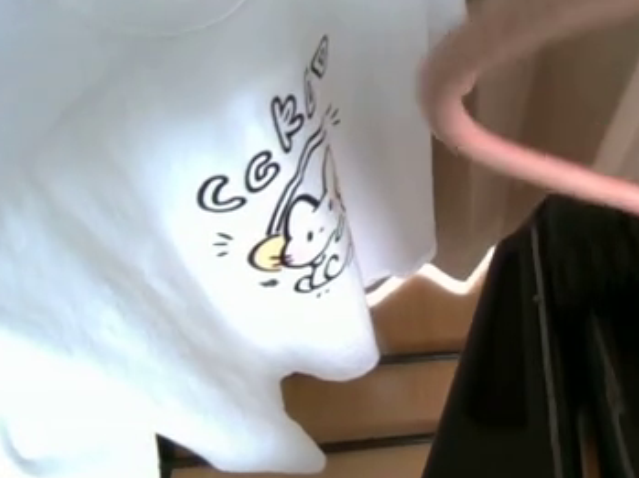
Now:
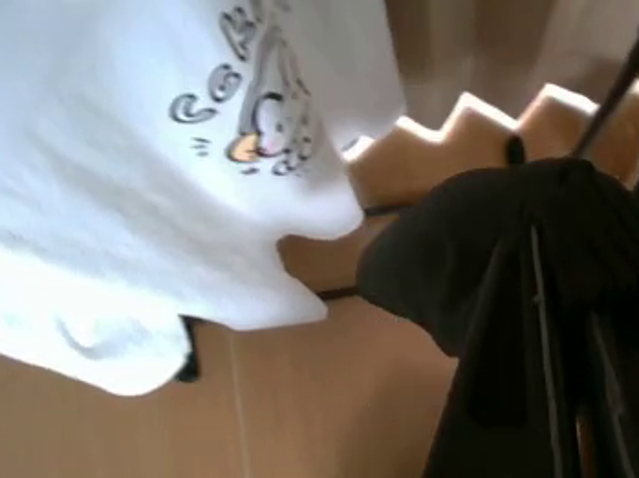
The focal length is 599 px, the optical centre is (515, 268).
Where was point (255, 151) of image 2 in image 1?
[280, 258]
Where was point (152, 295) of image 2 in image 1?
[128, 396]
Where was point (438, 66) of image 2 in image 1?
[471, 224]
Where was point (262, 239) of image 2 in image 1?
[268, 366]
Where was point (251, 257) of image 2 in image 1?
[253, 383]
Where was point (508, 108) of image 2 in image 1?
hidden
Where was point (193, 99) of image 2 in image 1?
[224, 182]
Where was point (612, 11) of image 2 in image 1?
out of view
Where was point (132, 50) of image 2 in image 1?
[171, 110]
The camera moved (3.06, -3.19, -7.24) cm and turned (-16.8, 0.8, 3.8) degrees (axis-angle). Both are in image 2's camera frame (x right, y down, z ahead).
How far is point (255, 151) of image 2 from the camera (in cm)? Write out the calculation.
Match in image 1: (280, 258)
Lens distortion: small
Corrected for the turn = (280, 258) rotated by (16.8, -0.8, -3.8) degrees = (253, 93)
Disparity in y = 93 − 151 = -58 px
Pixels from centre = 93 − 268 = -175 px
Depth = (focal length × move down − pixels from centre × move ahead) ÷ disparity = (599 × (-3.19) − (-175) × (-7.24)) ÷ (-58) = (-1910.81 − 1267) ÷ (-58) = -3177.81 ÷ (-58) = 54.8 cm
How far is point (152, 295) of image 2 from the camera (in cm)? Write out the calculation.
Match in image 1: (128, 396)
Lens distortion: too large to triangulate
Depth ≈ 44.2 cm
